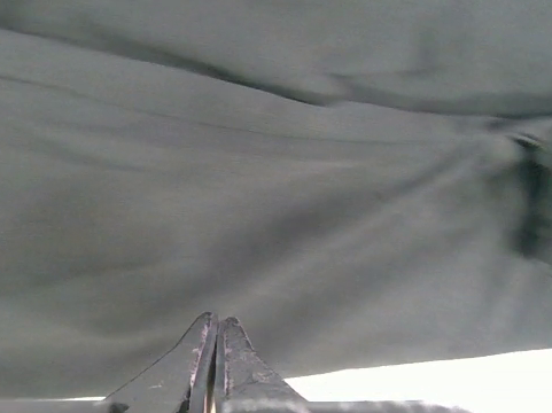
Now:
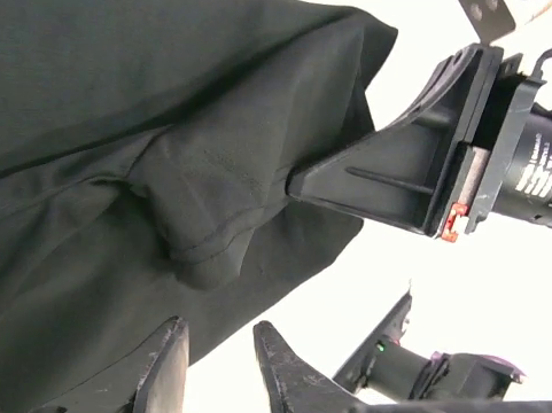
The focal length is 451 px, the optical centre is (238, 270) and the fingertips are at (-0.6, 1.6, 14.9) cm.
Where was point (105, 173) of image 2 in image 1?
[529, 135]
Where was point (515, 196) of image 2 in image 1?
out of view
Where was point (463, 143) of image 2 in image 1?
out of view
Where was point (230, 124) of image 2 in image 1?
out of view
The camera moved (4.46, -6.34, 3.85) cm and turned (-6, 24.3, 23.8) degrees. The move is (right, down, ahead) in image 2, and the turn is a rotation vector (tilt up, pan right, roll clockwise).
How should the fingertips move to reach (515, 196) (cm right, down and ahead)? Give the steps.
Same point in image 1: out of view, so can't triangulate
Depth ≈ 23.8 cm
Right of the camera ≈ 14.8 cm
Down from the camera ≈ -3.9 cm
From the fingertips = (right, down, depth) - fingertips = (14.8, -3.9, 23.8) - (-0.6, 1.6, 14.9) = (15.4, -5.5, 8.9) cm
Is that point where the fingertips would close? no
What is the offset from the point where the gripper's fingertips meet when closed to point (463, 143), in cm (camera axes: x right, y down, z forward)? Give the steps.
Same point in image 1: out of view, so can't triangulate
Depth ≈ 22.9 cm
Right of the camera = (x - centre x) · depth / focal length = (463 - 238) · 22.9 / 451 = 11.4 cm
Down from the camera = (y - centre y) · depth / focal length = (143 - 270) · 22.9 / 451 = -6.4 cm
From the fingertips = (right, down, depth) - fingertips = (11.4, -6.4, 22.9) - (-0.6, 1.6, 14.9) = (12.0, -8.0, 8.0) cm
Is that point where the fingertips would close? no
